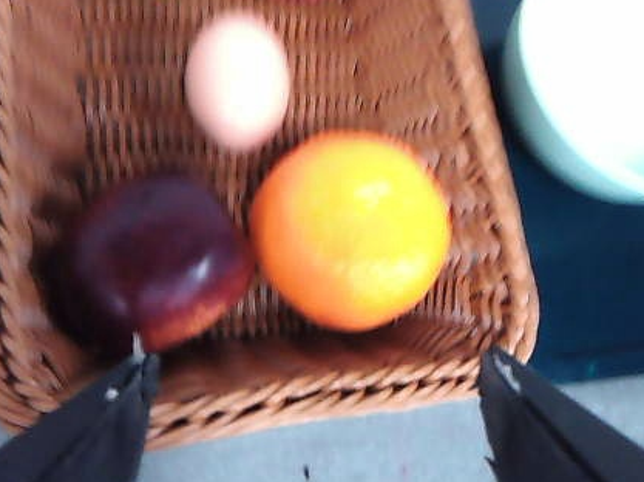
From the camera's viewpoint, the farther of the basket and the orange fruit is the basket.
Measured across, the orange fruit comes to 3 inches.
The range from the camera to the egg is 11 inches.
Measured point to point, the basket seen at (x=85, y=25) and the orange fruit seen at (x=351, y=227) are 6 inches apart.
